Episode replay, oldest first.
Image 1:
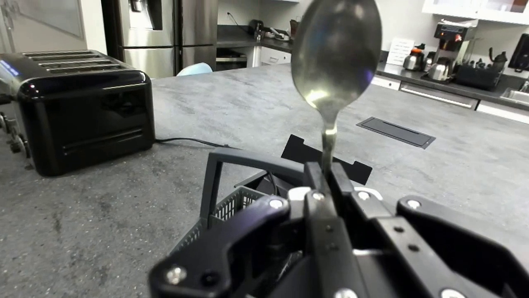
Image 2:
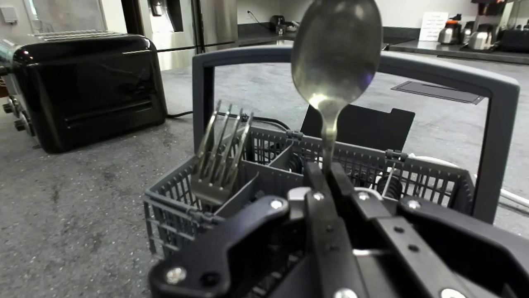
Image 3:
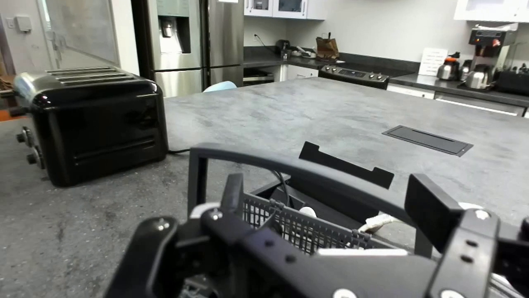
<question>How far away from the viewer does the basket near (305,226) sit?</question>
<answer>0.34 m</answer>
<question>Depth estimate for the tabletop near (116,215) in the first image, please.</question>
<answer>0.51 m</answer>
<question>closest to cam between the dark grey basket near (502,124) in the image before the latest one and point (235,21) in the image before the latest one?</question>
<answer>the dark grey basket near (502,124) in the image before the latest one</answer>
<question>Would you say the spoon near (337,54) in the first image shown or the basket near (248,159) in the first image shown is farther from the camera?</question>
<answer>the basket</answer>
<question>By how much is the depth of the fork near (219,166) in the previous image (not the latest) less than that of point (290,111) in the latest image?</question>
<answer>0.88 m</answer>
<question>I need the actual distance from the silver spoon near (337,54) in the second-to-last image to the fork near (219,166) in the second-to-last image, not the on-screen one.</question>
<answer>0.16 m</answer>
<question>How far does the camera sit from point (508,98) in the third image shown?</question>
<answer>2.18 m</answer>
